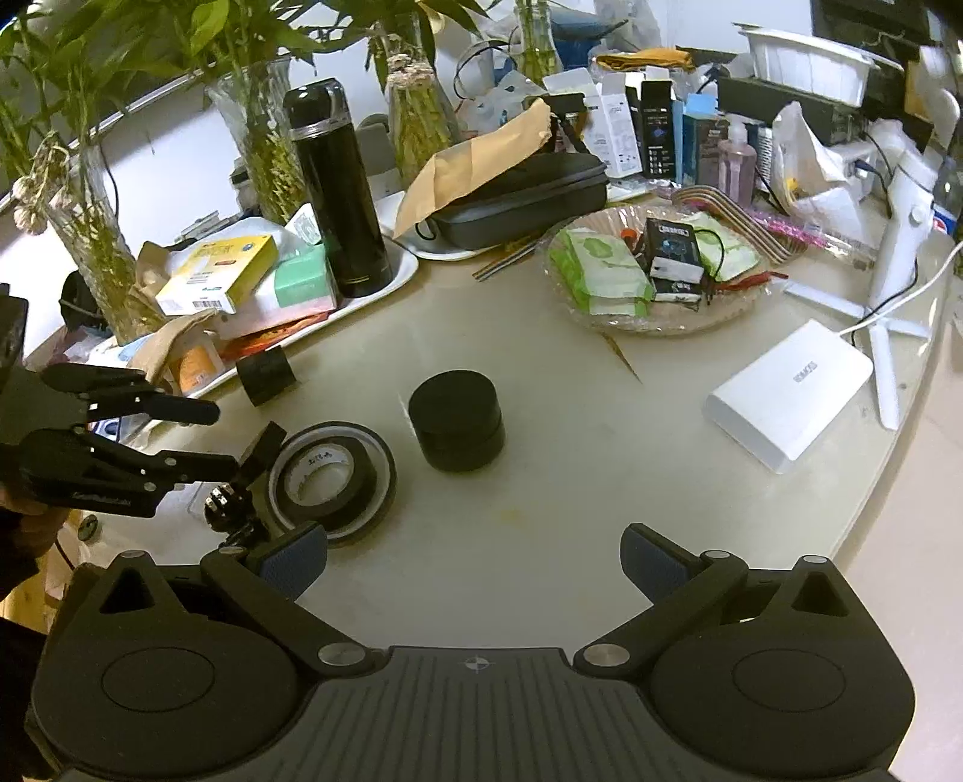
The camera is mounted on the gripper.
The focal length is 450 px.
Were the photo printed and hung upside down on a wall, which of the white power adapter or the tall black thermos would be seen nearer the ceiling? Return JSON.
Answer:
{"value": "the white power adapter"}
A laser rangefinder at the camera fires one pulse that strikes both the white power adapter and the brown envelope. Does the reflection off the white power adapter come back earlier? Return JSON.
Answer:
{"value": "yes"}
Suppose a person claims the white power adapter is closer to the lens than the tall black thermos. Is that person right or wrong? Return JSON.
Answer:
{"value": "right"}
